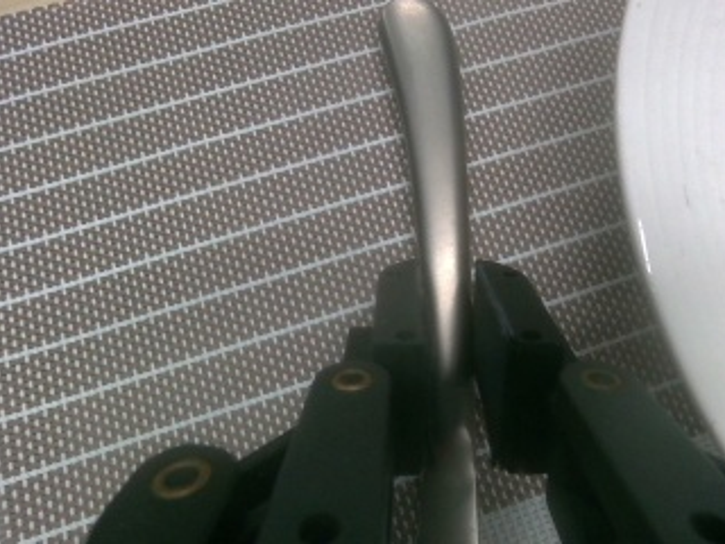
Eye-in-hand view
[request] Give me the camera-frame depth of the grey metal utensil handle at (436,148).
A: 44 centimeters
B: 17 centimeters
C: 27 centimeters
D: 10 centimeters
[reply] D
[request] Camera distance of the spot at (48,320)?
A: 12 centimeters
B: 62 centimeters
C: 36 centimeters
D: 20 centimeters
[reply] A
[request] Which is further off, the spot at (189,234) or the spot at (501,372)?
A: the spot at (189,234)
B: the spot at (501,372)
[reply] A
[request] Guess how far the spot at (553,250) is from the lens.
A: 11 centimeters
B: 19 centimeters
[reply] A
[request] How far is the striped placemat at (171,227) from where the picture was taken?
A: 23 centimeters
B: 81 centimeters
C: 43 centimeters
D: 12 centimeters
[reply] D
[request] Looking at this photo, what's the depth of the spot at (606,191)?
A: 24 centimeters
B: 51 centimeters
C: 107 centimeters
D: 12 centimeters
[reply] D
